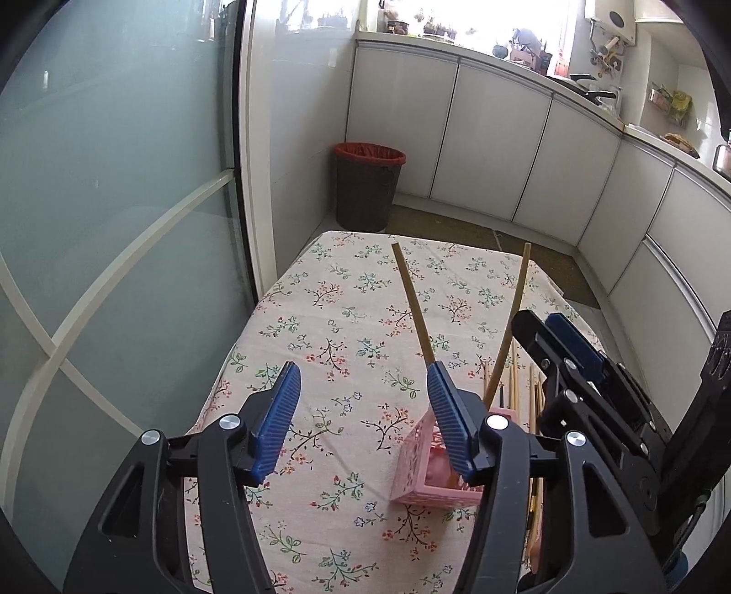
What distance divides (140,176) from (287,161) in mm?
540

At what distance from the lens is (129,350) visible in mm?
163

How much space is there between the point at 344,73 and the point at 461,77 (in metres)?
0.442

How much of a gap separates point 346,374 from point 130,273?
0.250 meters

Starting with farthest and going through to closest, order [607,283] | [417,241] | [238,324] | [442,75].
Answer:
[607,283] → [442,75] → [417,241] → [238,324]

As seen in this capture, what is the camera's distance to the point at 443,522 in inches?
7.96

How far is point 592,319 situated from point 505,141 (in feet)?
2.606

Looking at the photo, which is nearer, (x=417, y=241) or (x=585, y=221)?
(x=417, y=241)

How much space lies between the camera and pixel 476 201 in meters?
1.128

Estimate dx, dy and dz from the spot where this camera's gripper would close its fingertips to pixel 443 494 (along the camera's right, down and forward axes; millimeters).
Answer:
(51, 93, 17)

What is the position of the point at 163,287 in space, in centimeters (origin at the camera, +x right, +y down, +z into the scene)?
(-18.3, -1.1, 20.8)

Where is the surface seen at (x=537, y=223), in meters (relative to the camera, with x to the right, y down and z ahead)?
(0.805, -0.355, 1.113)

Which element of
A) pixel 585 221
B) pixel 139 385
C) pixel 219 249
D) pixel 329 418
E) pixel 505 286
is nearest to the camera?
pixel 139 385

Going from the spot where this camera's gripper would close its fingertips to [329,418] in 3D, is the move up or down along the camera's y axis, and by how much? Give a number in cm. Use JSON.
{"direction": "down", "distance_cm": 9.1}

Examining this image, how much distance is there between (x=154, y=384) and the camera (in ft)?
0.657

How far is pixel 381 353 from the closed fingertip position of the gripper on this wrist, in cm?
22.1

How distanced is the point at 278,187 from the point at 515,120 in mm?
938

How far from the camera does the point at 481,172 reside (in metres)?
1.030

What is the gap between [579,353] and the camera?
13.4cm

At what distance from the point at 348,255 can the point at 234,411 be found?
0.319 m

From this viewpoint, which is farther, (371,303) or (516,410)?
(371,303)

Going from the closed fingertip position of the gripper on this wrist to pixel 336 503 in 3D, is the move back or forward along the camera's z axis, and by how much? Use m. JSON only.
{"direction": "forward", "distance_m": 0.081}

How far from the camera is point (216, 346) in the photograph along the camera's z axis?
0.332 m

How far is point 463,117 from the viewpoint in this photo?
0.888m

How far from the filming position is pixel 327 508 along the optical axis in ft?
0.680

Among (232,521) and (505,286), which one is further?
(505,286)

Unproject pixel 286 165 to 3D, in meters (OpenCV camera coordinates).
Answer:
(-0.196, -0.333, 0.627)
